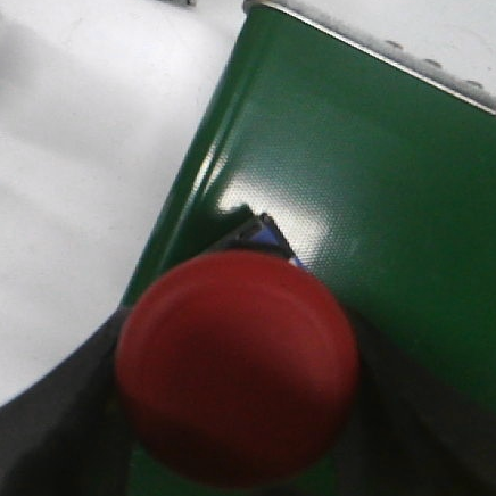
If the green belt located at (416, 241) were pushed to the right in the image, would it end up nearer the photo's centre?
No.
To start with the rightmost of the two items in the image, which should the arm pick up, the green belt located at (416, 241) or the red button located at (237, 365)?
The green belt.
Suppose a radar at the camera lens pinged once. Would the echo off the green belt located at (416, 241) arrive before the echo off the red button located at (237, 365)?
No.
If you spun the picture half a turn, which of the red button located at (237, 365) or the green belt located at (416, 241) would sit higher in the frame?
The red button.
